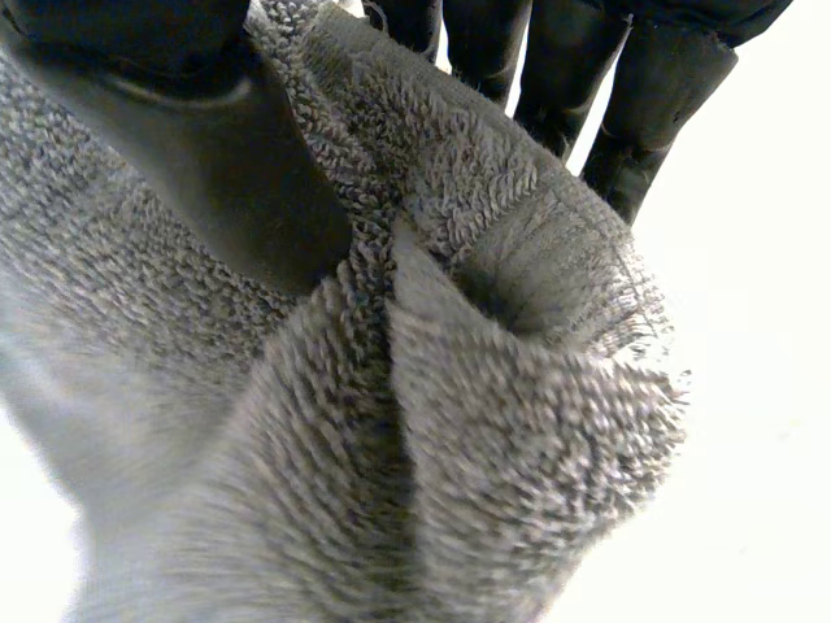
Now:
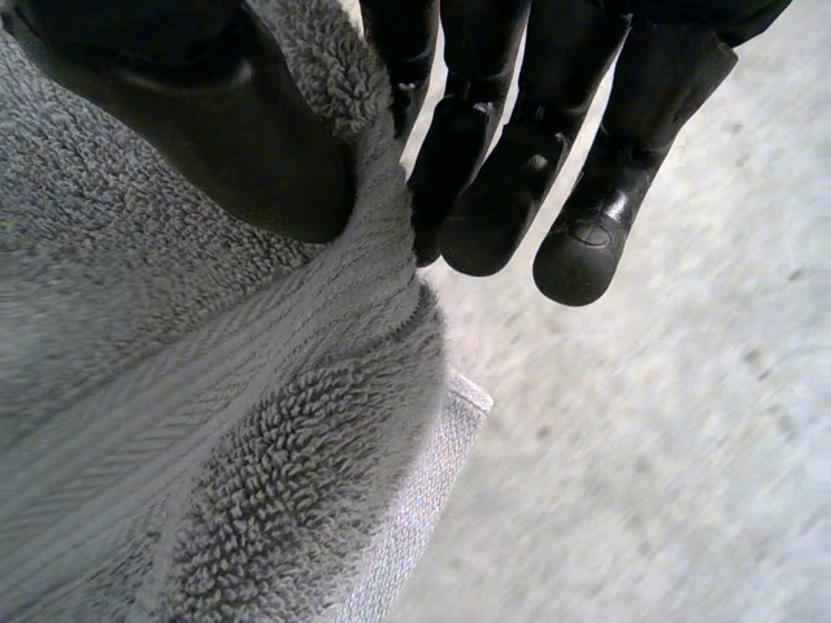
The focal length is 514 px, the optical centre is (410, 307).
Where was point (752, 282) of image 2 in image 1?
out of view
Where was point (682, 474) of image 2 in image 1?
out of view
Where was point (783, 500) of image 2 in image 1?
out of view
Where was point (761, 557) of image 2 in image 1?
out of view
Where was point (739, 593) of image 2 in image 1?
out of view
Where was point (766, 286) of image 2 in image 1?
out of view
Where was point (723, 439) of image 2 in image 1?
out of view
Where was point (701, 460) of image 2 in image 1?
out of view
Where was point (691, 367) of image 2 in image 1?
out of view
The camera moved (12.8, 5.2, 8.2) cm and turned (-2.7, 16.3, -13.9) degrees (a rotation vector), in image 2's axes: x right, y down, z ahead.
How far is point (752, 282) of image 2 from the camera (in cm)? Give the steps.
Match in image 1: out of view, so can't triangulate
Depth ≈ 57.8 cm
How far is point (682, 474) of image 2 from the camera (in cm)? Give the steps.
Match in image 1: out of view, so can't triangulate
Depth ≈ 51.0 cm
